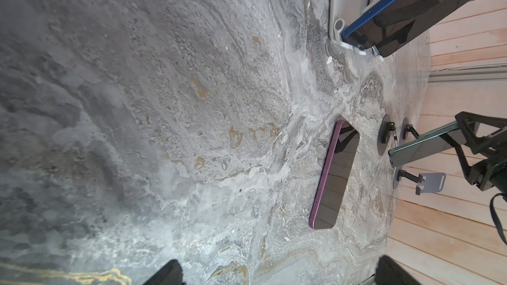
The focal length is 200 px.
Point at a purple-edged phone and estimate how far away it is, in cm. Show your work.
Location: (344, 143)
Endpoints: (320, 228), (350, 124)
Span in the image = sqrt((350 - 320)^2 + (228 - 124)^2) = 108 px
Physical span: about 14.5 cm
Depth = focal length * physical span / span in the image = 200 * 14.5 / 108 = 26.9 cm
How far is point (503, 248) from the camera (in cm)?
56.7
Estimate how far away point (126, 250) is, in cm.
11.9
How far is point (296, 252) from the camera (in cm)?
25.9
